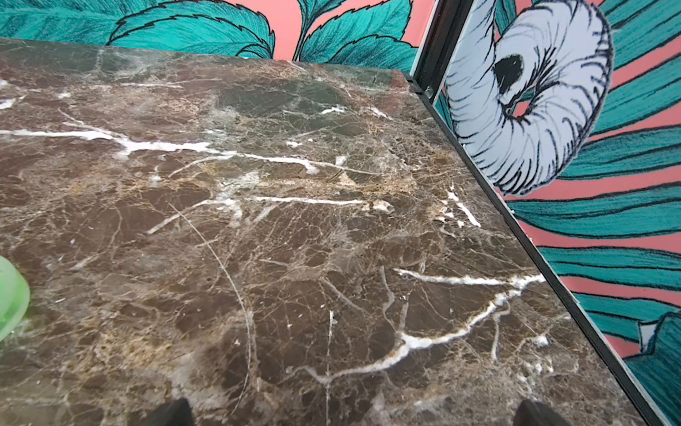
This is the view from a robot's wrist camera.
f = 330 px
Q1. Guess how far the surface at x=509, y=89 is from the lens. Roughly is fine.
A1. 37 centimetres

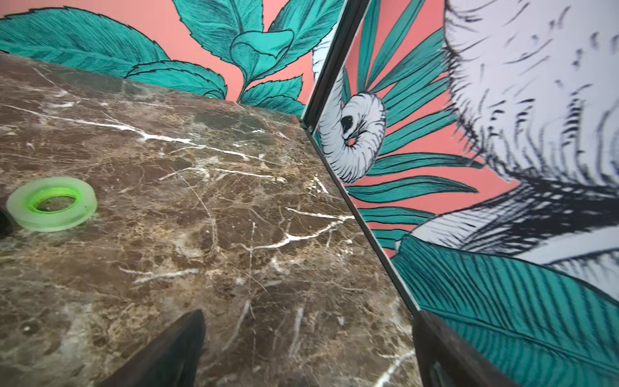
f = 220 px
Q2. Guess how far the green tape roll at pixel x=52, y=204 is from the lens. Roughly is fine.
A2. 19 centimetres

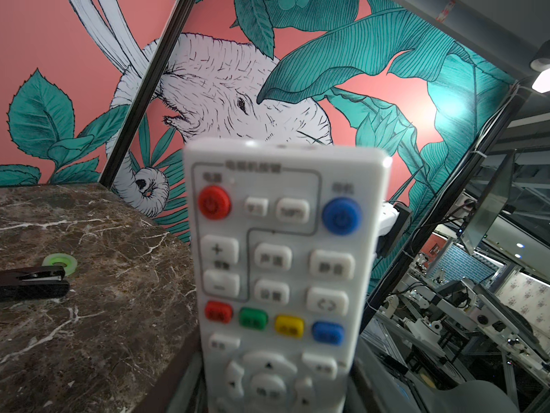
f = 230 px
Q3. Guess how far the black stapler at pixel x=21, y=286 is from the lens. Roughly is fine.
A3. 36 centimetres

